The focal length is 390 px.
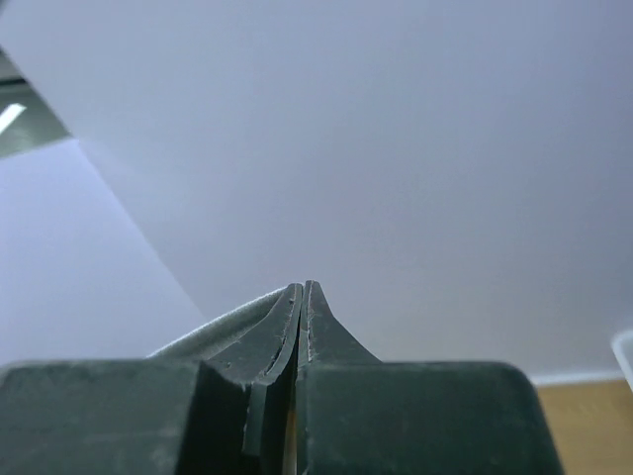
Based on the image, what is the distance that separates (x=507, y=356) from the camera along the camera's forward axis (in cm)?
82.1

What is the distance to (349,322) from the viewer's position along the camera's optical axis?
0.928 metres

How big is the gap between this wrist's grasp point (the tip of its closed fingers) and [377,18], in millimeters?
575

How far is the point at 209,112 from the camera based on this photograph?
30.52 inches

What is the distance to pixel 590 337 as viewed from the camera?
736 millimetres

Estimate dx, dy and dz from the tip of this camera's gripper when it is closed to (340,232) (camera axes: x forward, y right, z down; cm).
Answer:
(66.3, 5.1, -3.6)

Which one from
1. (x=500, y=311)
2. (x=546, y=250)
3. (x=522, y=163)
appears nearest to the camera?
(x=522, y=163)

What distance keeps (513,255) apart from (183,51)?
0.719 m

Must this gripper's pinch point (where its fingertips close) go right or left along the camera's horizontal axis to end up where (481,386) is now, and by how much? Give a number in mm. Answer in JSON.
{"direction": "right", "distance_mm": 19}

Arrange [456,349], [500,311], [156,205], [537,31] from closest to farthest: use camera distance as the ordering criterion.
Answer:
[537,31] < [500,311] < [456,349] < [156,205]

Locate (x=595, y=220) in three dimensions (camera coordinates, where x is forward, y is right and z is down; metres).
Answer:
(0.634, 0.455, -0.033)

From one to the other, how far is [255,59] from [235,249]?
17.09 inches

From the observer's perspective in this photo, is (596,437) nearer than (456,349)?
Yes

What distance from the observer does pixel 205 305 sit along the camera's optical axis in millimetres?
1085

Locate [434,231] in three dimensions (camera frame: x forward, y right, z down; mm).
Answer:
(740, 220, -17)

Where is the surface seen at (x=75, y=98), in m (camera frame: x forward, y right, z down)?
(0.867, -0.545, -0.318)

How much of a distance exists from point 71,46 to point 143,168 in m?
0.278

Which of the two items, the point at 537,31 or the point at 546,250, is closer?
the point at 537,31

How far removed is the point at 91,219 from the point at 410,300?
31.46 inches

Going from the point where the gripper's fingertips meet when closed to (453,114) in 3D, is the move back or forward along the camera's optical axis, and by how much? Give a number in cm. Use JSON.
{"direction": "forward", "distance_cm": 47.7}

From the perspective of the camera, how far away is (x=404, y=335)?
89.2 centimetres

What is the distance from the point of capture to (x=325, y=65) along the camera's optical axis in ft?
2.140

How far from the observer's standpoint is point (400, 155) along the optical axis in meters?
0.690

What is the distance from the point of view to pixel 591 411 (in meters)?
0.676

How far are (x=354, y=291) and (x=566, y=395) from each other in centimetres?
44.9

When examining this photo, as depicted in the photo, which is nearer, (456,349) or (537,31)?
(537,31)
